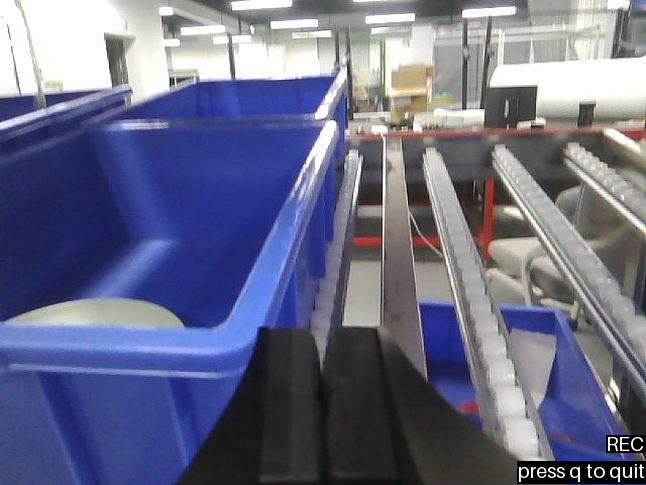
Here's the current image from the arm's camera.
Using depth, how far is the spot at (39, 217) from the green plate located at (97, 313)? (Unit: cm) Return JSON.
{"result_cm": 15.5}
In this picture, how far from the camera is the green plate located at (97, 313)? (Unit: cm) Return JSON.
{"result_cm": 50.8}
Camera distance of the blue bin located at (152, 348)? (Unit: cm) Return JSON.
{"result_cm": 23.2}
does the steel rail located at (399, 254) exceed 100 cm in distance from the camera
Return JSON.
{"result": false}
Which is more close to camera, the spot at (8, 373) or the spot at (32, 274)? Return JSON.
{"result": "spot at (8, 373)"}
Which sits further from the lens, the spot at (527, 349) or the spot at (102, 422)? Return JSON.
{"result": "spot at (527, 349)"}
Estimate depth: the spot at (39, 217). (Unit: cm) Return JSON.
{"result_cm": 57.7}
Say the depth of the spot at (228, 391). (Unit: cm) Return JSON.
{"result_cm": 24.7}
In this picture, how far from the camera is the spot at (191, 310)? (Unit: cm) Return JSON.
{"result_cm": 55.5}
